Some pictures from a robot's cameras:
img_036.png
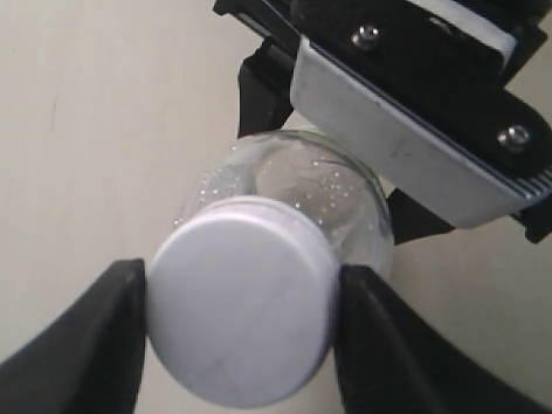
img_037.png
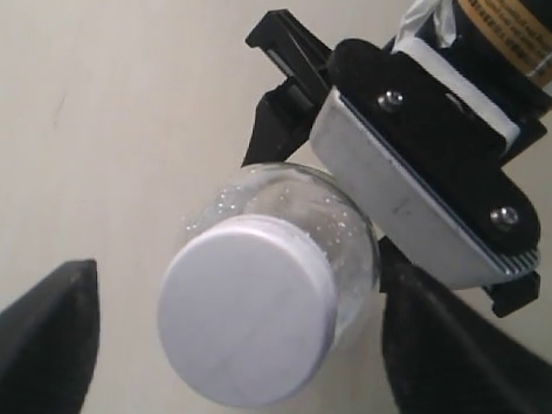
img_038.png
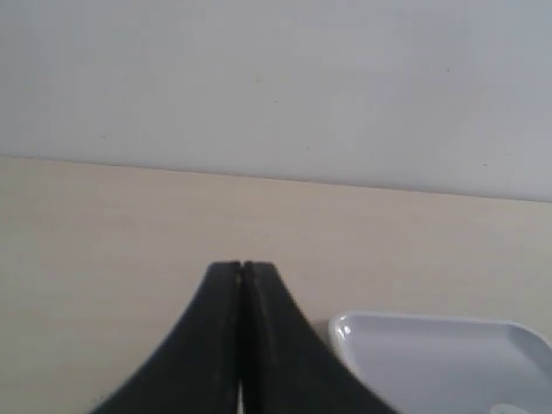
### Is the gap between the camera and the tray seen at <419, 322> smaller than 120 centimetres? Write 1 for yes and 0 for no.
1

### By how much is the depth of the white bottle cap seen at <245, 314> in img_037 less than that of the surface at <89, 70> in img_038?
49.4 centimetres

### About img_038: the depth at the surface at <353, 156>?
75.7 centimetres

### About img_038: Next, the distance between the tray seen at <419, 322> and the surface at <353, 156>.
30.0 centimetres

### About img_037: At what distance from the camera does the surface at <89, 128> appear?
42.2 centimetres

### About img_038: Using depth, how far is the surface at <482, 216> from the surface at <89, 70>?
51.1 centimetres

